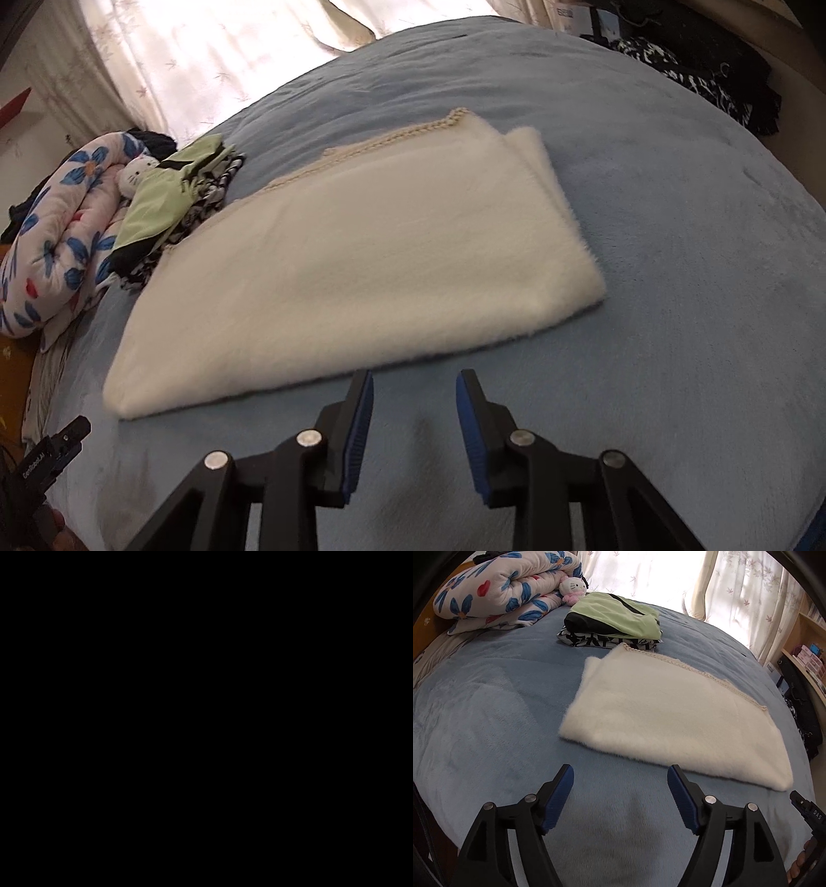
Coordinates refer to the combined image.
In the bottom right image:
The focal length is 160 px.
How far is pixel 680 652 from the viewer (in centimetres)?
46.1

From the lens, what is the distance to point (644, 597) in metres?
0.922

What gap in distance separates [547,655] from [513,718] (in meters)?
0.212

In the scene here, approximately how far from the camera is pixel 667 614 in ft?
2.563

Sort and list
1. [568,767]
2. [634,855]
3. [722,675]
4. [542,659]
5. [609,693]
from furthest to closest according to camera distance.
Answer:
[722,675] > [542,659] > [609,693] > [634,855] > [568,767]

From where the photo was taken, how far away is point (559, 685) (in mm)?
279

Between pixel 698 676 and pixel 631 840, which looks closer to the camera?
pixel 631 840

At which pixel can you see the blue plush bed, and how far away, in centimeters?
(490,711), 21.0 centimeters

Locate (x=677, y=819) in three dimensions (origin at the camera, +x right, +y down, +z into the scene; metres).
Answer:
(0.075, 0.117, 0.168)

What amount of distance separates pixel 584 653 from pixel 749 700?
0.501 m

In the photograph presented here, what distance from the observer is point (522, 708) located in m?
0.229

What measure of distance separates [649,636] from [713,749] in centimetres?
32.0

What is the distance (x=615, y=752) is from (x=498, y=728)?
7.29 inches

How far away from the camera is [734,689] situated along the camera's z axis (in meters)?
0.373

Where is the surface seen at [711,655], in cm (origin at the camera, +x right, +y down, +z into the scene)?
(37.4, -29.0, 52.3)

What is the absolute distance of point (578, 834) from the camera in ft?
0.463

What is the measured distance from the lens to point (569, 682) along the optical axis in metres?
0.288

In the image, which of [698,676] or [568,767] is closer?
[568,767]
